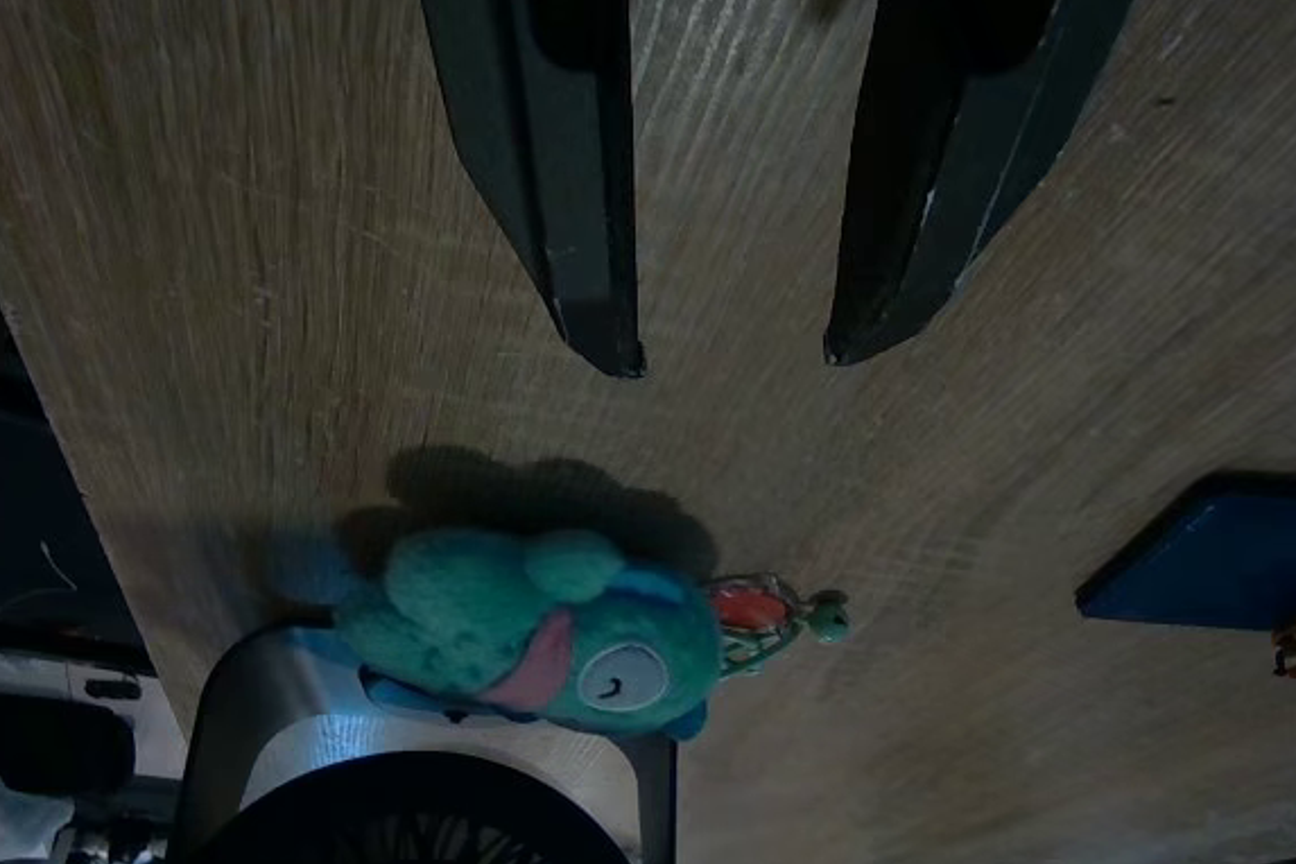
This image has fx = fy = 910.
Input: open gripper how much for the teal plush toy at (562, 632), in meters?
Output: 0.050 meters
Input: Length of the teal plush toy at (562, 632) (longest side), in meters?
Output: 0.100 meters
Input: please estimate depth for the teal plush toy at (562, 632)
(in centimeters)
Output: 23.2 centimeters
